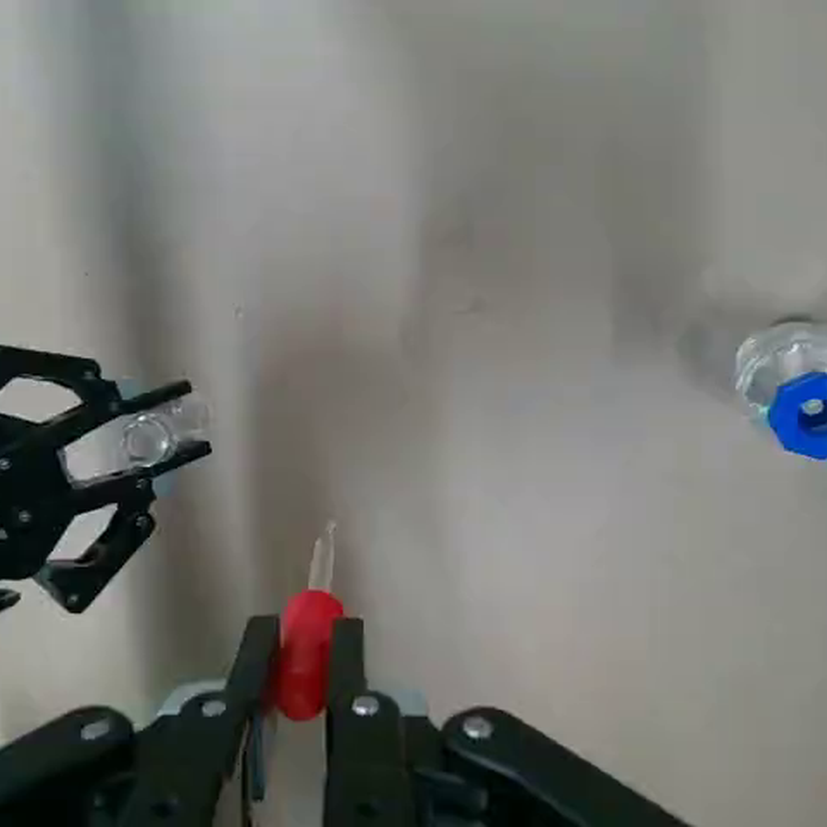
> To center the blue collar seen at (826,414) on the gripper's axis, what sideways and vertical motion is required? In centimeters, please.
To line the gripper up with the blue collar seen at (826,414) in its own frame, it should move 21.3 centimeters to the right and 4.1 centimeters up.
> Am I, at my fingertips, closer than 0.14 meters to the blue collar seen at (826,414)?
No.
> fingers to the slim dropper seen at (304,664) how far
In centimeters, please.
Around 1.4 centimeters to the slim dropper seen at (304,664).
